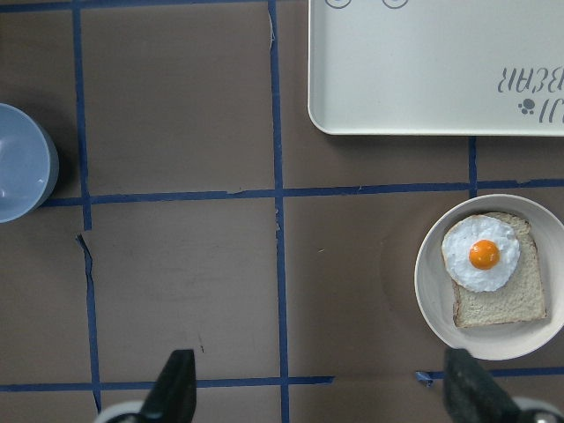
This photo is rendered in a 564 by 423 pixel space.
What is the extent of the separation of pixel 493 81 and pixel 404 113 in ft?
0.38

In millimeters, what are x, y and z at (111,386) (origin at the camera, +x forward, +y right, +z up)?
(522, -224, -225)

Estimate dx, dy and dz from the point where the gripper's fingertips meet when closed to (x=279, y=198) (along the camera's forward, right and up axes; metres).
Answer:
(0.348, -0.019, 0.074)

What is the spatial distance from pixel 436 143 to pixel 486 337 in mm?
250

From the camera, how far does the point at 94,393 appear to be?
0.52m

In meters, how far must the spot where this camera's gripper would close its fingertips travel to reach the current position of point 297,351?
0.38

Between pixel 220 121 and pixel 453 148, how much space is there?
28.9cm

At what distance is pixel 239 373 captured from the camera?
1.703 feet

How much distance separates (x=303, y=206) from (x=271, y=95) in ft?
0.47

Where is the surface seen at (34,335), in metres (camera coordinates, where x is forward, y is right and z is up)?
(0.520, -0.321, -0.159)

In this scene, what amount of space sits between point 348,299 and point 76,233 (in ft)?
1.16

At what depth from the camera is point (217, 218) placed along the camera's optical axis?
1.673ft

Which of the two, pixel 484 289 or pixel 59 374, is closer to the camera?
pixel 484 289

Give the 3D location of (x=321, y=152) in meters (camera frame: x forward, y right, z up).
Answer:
(0.505, 0.044, 0.072)

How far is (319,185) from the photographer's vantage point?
50.7 cm

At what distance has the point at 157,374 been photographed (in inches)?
20.48

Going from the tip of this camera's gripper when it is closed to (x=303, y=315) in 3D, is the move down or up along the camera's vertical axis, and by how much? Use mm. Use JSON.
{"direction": "down", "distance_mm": 74}

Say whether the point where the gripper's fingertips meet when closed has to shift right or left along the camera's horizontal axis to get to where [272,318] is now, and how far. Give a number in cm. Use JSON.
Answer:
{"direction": "left", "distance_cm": 2.8}

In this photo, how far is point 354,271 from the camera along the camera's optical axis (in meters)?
0.51

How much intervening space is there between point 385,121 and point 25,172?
44.9 cm

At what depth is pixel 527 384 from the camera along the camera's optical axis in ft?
1.70

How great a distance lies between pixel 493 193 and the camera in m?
0.51

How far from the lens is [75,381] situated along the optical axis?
52.2 cm
